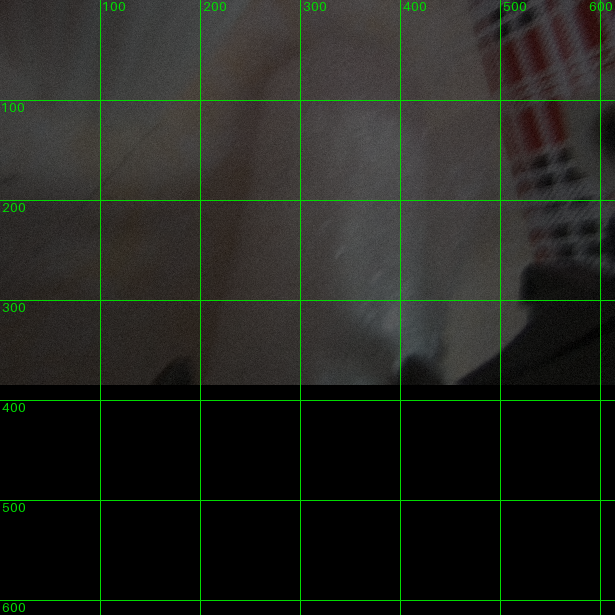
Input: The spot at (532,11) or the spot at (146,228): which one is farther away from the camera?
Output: spot at (532,11)
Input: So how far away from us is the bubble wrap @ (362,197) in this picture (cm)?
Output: 11.7
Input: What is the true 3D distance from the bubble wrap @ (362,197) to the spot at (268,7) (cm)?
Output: 15.2
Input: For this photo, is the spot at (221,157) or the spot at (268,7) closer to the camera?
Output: spot at (221,157)
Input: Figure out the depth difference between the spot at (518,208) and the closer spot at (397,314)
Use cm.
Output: 36.2
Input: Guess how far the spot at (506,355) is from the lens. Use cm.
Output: 10.7
